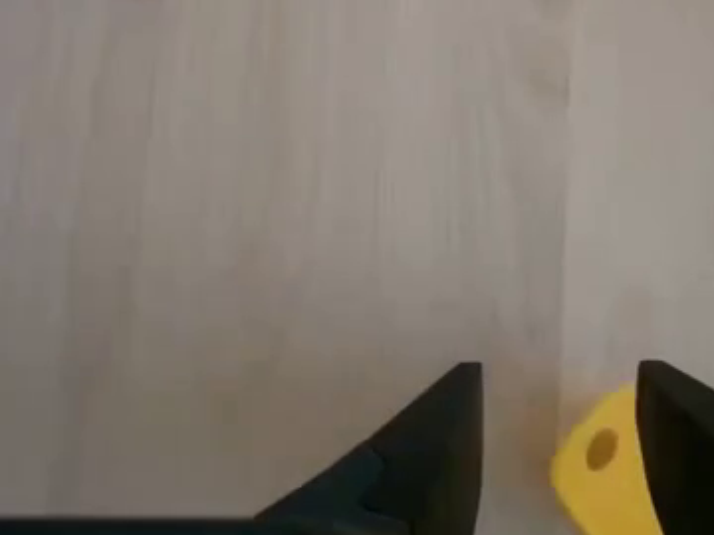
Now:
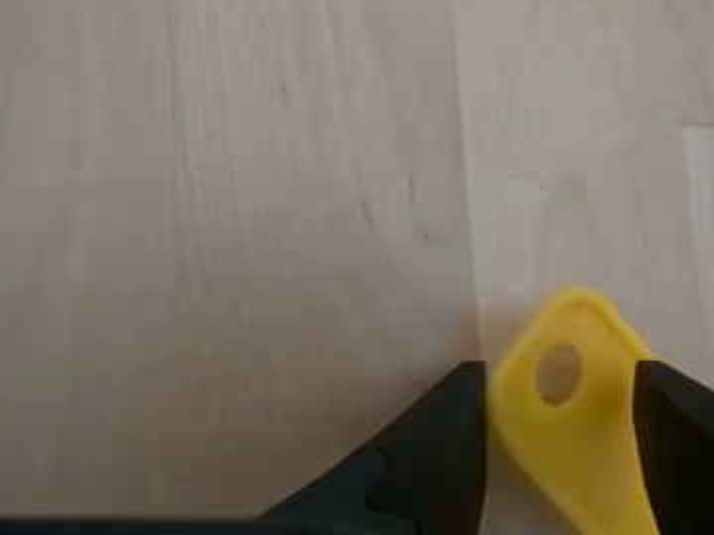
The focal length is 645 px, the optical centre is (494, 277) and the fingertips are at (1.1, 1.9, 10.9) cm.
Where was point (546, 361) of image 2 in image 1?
[596, 438]
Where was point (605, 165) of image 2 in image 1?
[664, 288]
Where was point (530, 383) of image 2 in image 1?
[583, 454]
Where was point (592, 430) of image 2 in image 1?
[629, 486]
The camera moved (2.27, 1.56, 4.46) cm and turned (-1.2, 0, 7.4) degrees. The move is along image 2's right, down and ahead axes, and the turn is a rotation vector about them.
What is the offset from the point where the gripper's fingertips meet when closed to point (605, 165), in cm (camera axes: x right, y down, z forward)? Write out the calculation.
In image 1: (664, 288)
Lens distortion: small
Without the rotation = (664, 288) rotated by (1.2, 0, -7.4) degrees = (663, 253)
Shift in y = 253 - 165 = 88 px
Pixels from centre = 253 - 277 = -24 px
Depth = (focal length * move down - pixels from centre * move ahead) / shift = (645 * 1.56 - (-24) * 4.46) / 88 = (1006.2 - (-107.04)) / 88 = 1113.24 / 88 = 12.7 cm
Right of the camera = (x - centre x) * depth / focal length = (605 - 494) * 12.7 / 645 = 2.2 cm
Down from the camera = (y - centre y) * depth / focal length = (165 - 277) * 12.7 / 645 = -2.2 cm
Offset = (right, down, depth) - fingertips = (2.2, -2.2, 12.7) - (1.1, 1.9, 10.9) = (1.1, -4.1, 1.8) cm
Between the fingers? no
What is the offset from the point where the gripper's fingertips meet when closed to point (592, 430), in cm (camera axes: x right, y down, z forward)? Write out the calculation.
In image 1: (629, 486)
Lens distortion: small
Without the rotation = (629, 486) rotated by (1.2, 0, -7.4) degrees = (653, 452)
Shift in x = 653 - 592 = 61 px
Pixels from centre = 653 - 494 = 159 px
Depth = (focal length * move right - pixels from centre * move ahead) / shift = (645 * 2.27 - 159 * 4.46) / 61 = (1464.15 - 709.14) / 61 = 755.01 / 61 = 12.4 cm
Right of the camera = (x - centre x) * depth / focal length = (592 - 494) * 12.4 / 645 = 1.9 cm
Down from the camera = (y - centre y) * depth / focal length = (430 - 277) * 12.4 / 645 = 2.9 cm
Offset = (right, down, depth) - fingertips = (1.9, 2.9, 12.4) - (1.1, 1.9, 10.9) = (0.8, 1.0, 1.5) cm
Between the fingers? maybe
